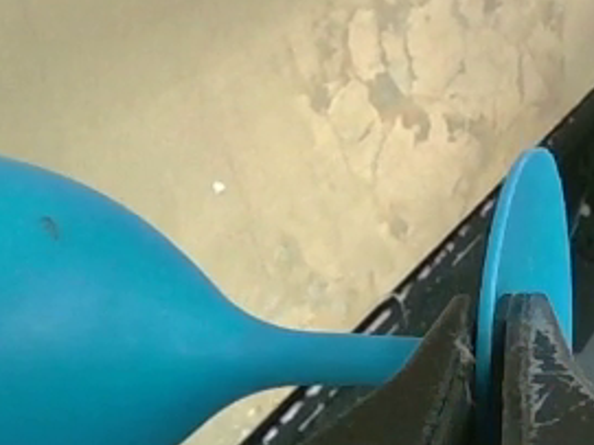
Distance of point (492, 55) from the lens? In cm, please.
59.4cm.
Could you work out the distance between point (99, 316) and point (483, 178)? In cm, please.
41.8cm.
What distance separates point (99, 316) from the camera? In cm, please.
17.4cm.
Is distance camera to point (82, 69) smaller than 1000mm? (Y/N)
Y.
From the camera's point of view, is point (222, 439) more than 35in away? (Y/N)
N.
